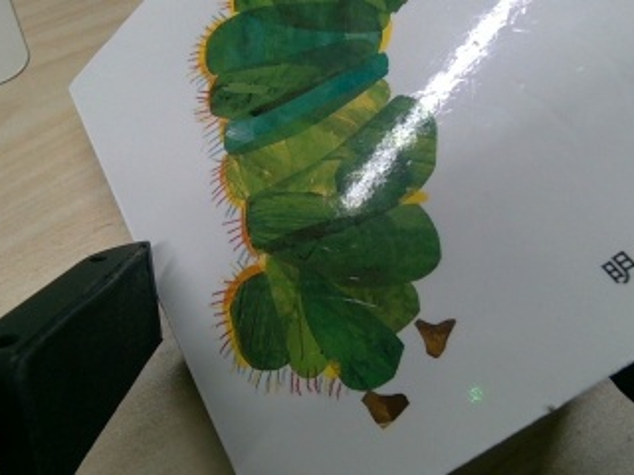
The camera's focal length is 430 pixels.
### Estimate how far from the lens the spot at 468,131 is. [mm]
72 mm

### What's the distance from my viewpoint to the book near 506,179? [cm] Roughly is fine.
6 cm

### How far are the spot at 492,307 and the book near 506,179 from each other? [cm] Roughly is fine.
2 cm

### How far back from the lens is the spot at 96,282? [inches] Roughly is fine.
3 in

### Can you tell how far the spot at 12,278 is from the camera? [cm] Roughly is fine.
12 cm

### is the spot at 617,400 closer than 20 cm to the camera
yes

